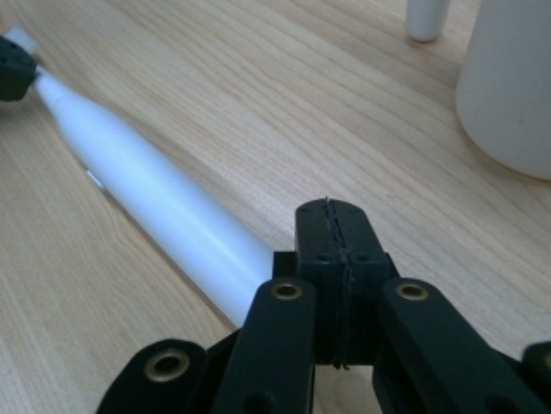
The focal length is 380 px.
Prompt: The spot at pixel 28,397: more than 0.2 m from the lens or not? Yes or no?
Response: no

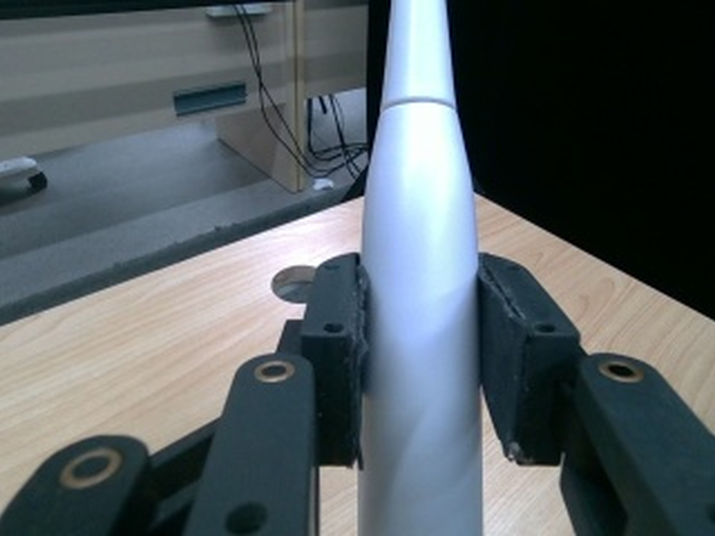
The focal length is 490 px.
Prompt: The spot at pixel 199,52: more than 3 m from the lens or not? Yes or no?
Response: no

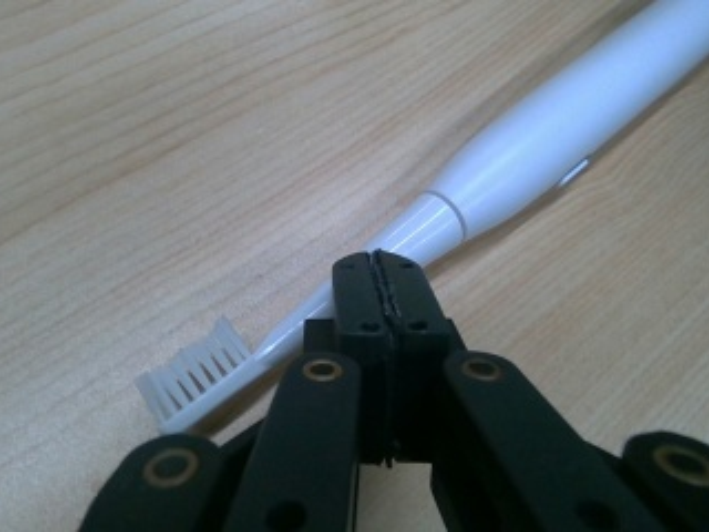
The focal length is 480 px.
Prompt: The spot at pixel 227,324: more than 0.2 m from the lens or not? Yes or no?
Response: no

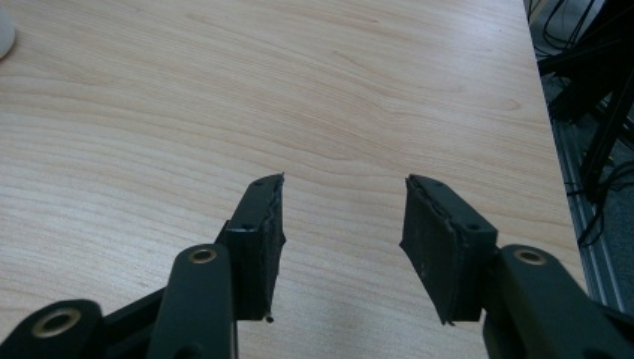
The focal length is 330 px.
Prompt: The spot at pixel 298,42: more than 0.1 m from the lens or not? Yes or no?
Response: yes

